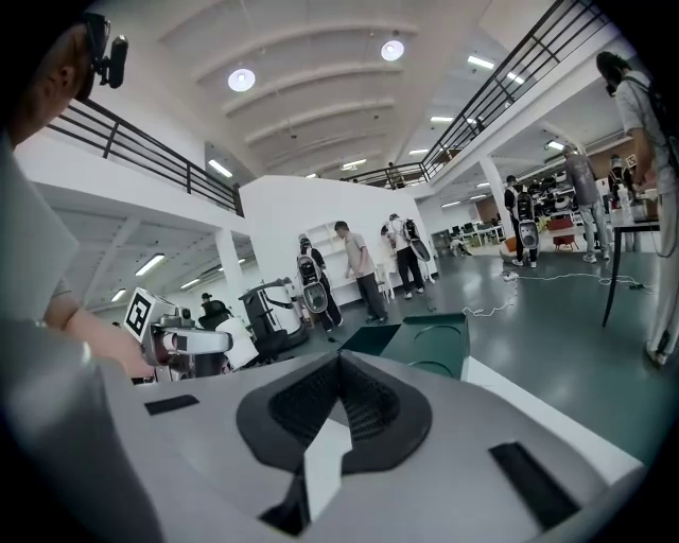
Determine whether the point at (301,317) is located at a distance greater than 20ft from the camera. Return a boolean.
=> false
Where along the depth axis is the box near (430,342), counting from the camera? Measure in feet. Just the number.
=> 0.8
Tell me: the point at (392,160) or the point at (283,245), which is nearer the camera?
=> point at (283,245)
